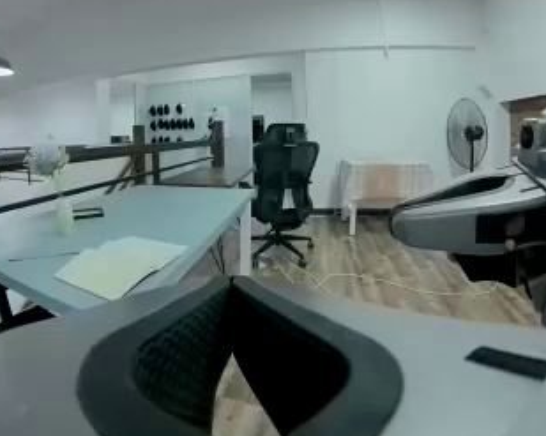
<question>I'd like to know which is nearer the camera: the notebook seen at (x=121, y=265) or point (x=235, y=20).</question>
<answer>notebook seen at (x=121, y=265)</answer>
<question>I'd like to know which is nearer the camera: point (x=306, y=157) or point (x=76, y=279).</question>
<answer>point (x=76, y=279)</answer>
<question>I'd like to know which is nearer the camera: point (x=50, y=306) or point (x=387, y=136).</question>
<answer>point (x=50, y=306)</answer>
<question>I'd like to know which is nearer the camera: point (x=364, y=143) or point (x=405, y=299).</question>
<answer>point (x=405, y=299)</answer>
